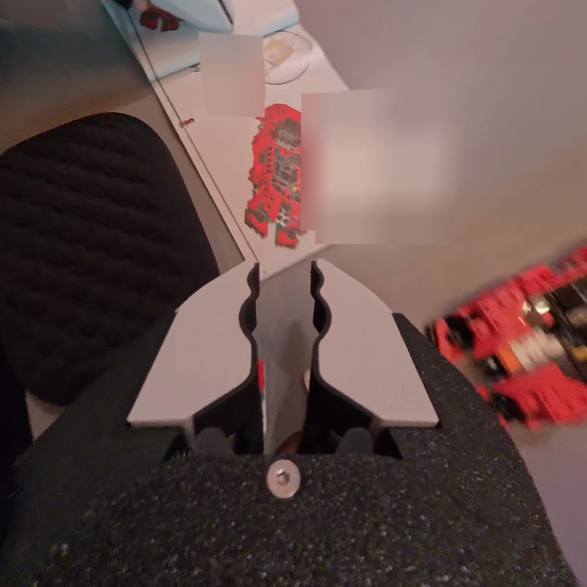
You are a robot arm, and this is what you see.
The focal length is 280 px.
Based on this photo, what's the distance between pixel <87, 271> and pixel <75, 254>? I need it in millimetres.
Around 14 mm
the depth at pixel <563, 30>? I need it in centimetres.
Around 21.2 cm
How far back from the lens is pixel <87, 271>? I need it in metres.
Around 0.163 m
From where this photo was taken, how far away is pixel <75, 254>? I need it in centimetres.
Around 16.5 cm
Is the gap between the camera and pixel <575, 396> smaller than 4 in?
No
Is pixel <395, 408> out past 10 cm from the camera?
No
